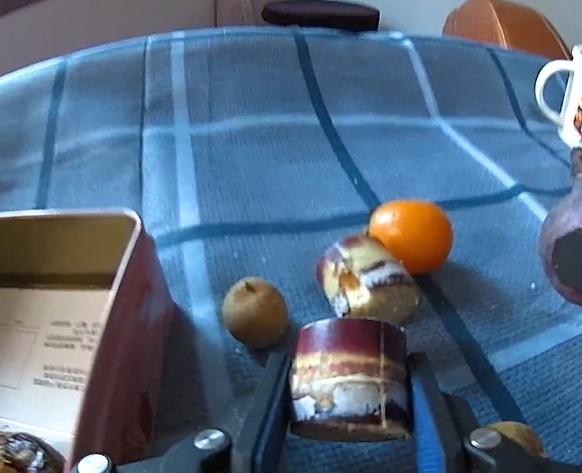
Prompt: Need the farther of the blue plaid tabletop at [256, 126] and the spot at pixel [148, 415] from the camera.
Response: The blue plaid tabletop at [256, 126] is deeper.

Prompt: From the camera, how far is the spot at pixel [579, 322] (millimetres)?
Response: Close to 154 millimetres.

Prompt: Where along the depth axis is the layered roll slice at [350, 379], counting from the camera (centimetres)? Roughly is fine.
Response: The layered roll slice at [350, 379] sits about 9 centimetres away.

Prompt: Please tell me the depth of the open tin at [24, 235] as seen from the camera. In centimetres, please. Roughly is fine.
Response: Somewhere near 15 centimetres.

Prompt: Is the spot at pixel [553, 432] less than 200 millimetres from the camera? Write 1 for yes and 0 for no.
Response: 1

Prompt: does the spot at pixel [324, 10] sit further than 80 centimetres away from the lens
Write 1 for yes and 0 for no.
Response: 1

